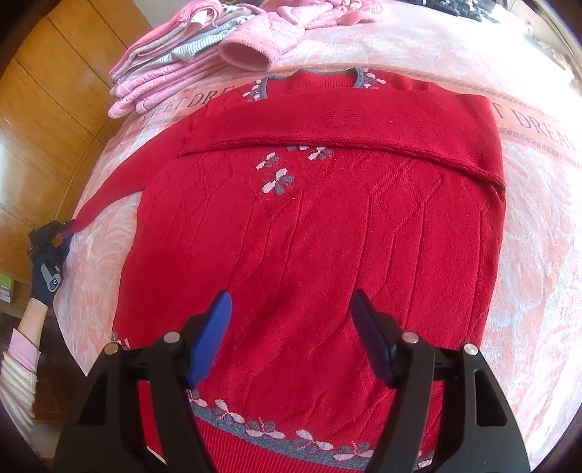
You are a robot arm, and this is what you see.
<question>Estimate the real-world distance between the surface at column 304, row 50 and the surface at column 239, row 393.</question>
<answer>Estimated: 539 mm.</answer>
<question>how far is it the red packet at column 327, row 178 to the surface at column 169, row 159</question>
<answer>I can't find the red packet in this picture.</answer>
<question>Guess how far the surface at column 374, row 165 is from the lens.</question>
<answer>Approximately 188 mm.</answer>
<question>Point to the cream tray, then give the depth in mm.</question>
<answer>This image doesn't seem to have a cream tray in it.</answer>
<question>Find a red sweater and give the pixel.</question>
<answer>column 313, row 233</answer>
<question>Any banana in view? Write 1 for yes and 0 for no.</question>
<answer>0</answer>
